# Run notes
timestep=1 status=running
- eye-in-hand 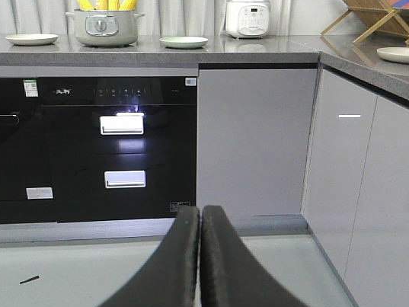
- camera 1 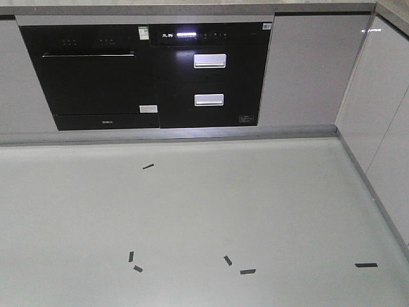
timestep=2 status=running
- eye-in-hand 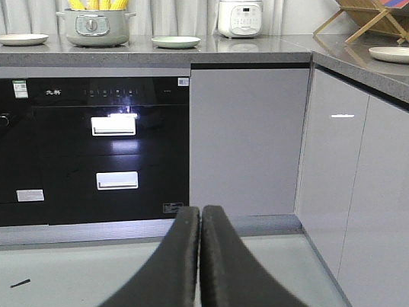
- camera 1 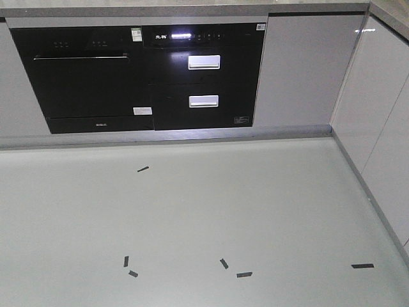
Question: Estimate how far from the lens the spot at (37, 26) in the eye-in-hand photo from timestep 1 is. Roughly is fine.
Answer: 1.9 m

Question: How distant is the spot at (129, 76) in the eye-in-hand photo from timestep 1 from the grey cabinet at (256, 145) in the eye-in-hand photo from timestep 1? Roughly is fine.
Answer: 0.6 m

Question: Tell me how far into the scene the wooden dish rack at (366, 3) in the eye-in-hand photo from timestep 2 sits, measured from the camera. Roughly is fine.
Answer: 1.6 m

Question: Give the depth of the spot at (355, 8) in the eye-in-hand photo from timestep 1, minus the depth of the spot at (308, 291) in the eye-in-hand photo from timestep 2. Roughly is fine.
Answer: 0.4 m

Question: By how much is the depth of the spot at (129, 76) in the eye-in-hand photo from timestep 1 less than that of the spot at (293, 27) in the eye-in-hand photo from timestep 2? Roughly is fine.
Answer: 0.6 m

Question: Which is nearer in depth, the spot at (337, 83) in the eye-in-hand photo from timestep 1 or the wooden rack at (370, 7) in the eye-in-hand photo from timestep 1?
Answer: the spot at (337, 83) in the eye-in-hand photo from timestep 1

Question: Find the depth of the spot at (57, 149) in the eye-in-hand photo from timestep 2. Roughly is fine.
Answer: 1.5 m

